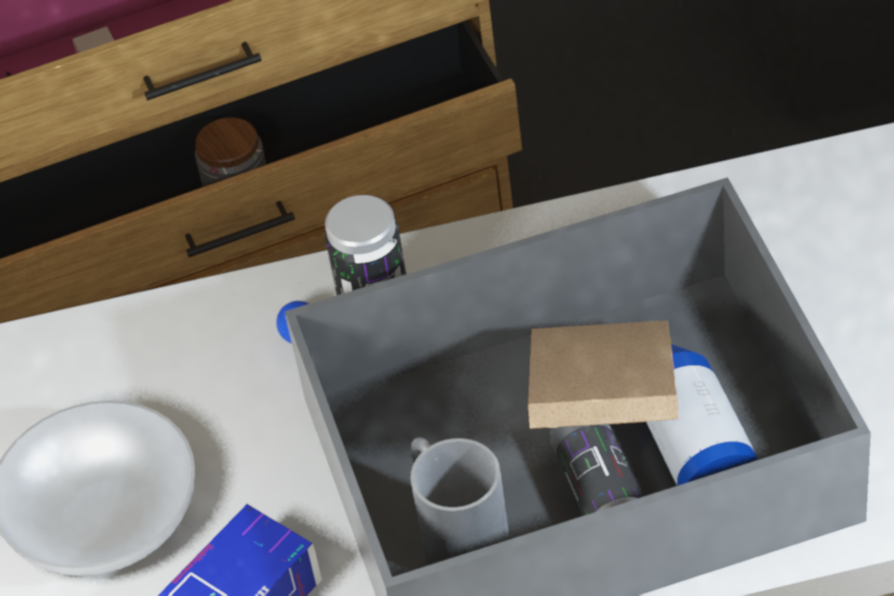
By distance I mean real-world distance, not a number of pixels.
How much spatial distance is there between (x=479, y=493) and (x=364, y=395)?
0.175 metres

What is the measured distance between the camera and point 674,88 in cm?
370.1

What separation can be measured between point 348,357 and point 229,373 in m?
0.127

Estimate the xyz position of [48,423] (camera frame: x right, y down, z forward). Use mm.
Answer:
(-343, 108, 2105)

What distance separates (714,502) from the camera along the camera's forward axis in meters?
1.921

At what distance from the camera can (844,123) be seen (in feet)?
11.871

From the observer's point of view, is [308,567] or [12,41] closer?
[308,567]

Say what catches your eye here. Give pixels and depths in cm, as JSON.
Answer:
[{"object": "mug", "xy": [456, 486], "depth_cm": 202.0}, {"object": "bowl", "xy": [94, 487], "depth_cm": 210.6}]

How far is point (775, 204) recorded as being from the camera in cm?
224.8

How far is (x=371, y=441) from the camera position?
6.923ft

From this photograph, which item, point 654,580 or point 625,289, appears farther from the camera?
point 625,289

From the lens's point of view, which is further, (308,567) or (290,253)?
(290,253)

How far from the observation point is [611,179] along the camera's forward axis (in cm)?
359.1

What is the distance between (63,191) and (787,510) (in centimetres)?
151.8

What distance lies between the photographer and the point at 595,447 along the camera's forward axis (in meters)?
2.018

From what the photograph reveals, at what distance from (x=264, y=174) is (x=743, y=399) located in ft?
3.678

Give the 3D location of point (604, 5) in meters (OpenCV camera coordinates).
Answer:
(0.248, -0.459, 3.838)

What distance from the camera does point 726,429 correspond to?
199.8 centimetres
